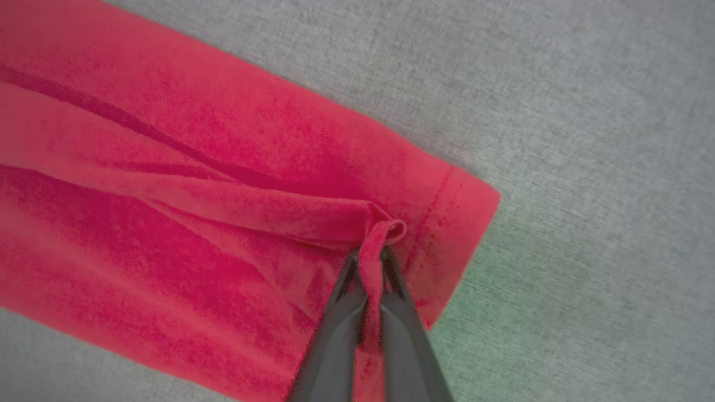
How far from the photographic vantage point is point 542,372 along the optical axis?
0.378 feet

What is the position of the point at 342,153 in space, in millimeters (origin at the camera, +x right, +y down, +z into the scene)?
(-5, -17, 105)

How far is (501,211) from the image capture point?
11.2 centimetres

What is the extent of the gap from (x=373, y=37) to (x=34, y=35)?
13.1 cm

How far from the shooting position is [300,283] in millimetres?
107

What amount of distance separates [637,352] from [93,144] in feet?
0.739

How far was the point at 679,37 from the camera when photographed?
4.43 inches

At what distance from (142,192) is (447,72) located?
11.9 centimetres

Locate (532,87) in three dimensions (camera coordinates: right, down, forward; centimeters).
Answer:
(6.6, -4.3, 11.1)

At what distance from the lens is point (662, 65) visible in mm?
112

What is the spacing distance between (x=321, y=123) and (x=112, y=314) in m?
0.113

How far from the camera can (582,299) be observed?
0.372ft

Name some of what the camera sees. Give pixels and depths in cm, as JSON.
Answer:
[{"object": "stitched hem", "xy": [441, 210], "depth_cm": 10.5}]

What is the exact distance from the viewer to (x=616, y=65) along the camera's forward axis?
111mm

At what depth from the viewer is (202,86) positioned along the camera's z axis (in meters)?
0.108
